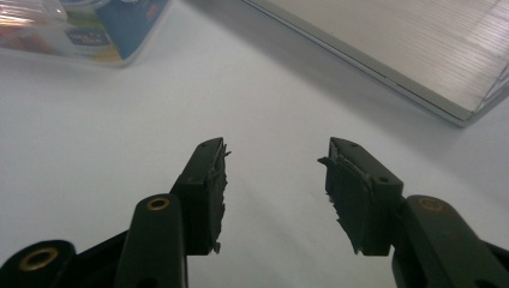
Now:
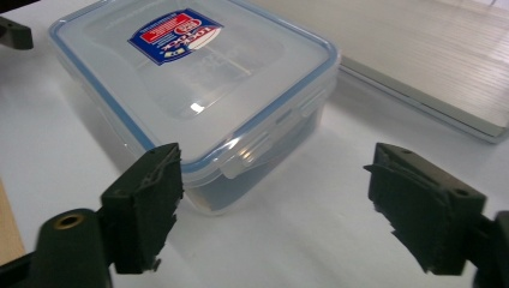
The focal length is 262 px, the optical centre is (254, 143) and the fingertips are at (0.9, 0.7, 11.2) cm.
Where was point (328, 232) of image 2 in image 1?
[297, 211]
